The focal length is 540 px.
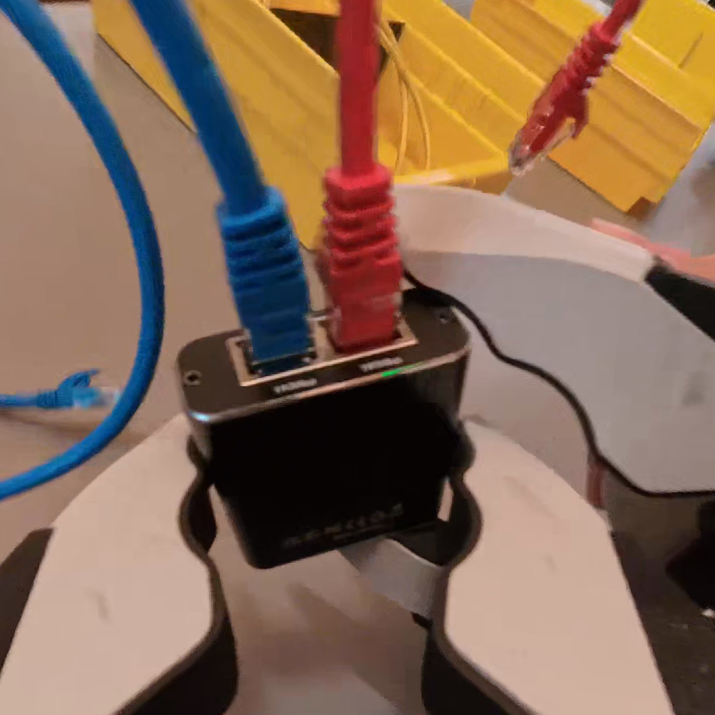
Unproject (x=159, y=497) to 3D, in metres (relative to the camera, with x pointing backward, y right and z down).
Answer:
(-0.091, -0.035, 0.025)

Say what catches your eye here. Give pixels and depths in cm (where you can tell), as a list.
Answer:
- red cord (360, 249)
- switch (326, 446): 10.2 cm
- blue cord (266, 270)
- yellow bins (217, 18): 36.4 cm

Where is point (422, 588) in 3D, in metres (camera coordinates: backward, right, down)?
(-0.134, 0.017, 0.062)

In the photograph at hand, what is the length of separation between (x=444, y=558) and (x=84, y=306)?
0.756 feet

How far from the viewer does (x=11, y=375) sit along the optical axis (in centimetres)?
23.5

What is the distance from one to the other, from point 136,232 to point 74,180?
10.17 inches

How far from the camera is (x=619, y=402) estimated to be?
0.102m

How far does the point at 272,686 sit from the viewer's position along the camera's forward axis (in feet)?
0.602

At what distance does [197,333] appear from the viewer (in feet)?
0.970

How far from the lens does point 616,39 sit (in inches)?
7.12

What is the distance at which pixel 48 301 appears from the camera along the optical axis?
0.889 ft

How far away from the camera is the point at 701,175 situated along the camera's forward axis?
0.907 meters

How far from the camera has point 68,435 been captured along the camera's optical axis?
8.84 inches
